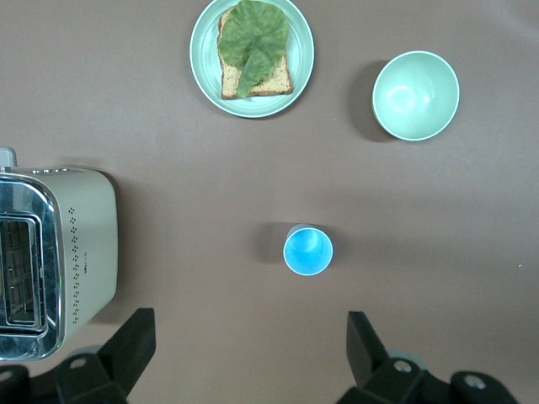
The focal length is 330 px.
> To keep the toaster at (59, 223) from colliding with the cup at (307, 252), which sideways direction in the image should it not be moved, right or left?
right
> Knock the cup at (307, 252) into the toaster at (59, 223): which way does the toaster at (59, 223) go on camera, right or left?
left
